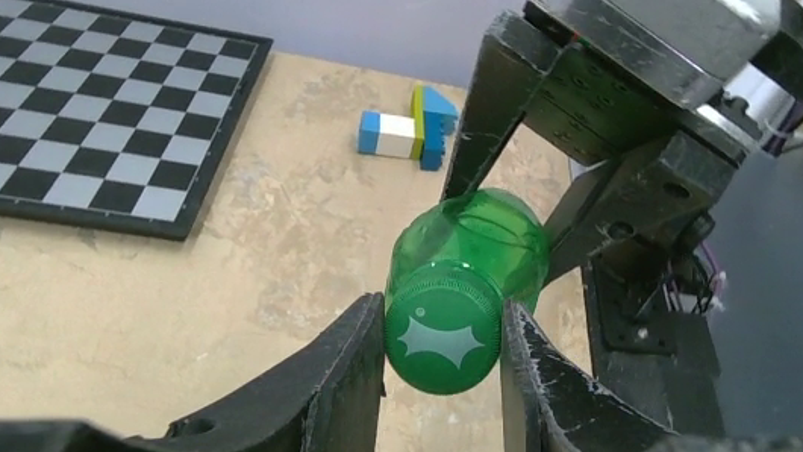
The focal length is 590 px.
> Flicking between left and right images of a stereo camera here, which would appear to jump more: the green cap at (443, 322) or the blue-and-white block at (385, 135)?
the green cap
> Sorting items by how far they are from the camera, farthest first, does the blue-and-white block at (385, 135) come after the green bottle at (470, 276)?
no
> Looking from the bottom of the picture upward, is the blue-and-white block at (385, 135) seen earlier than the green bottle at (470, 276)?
no
